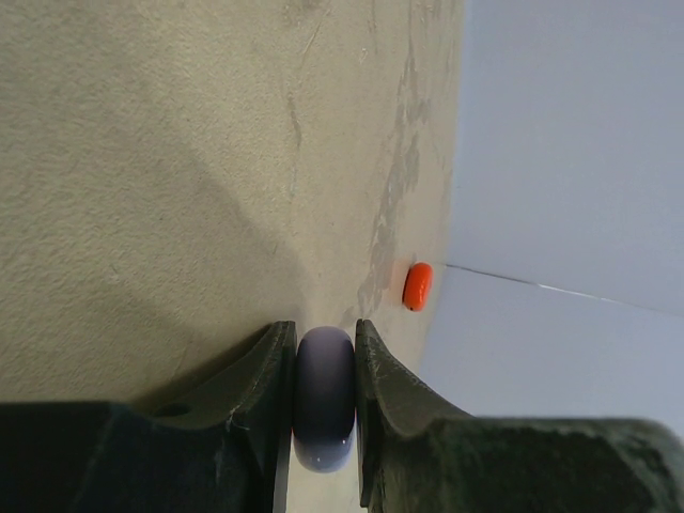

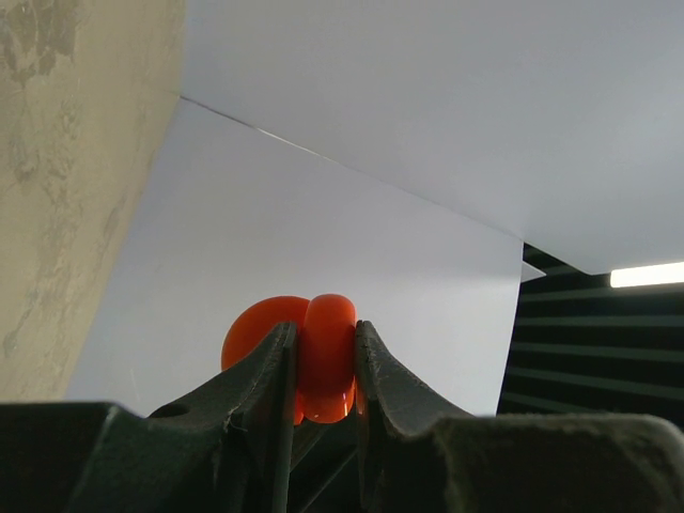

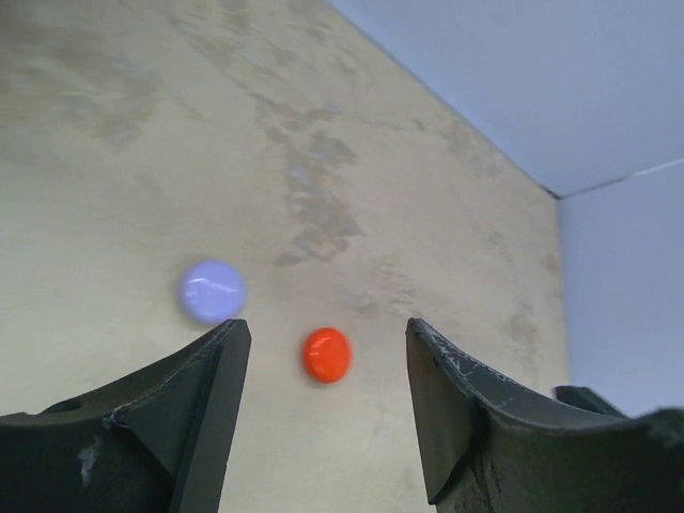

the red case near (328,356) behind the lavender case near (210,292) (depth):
2 inches
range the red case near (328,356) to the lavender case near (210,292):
5 inches
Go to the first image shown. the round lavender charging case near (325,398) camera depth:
5 inches
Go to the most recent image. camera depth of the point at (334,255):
16 inches
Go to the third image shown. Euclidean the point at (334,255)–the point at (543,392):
17 inches
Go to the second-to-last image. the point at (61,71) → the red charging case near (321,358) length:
10 inches
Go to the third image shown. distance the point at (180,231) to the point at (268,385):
6 inches
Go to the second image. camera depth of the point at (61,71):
10 inches
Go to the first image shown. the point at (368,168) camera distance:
8 inches
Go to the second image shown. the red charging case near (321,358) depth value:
5 inches
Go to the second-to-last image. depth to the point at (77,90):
11 inches
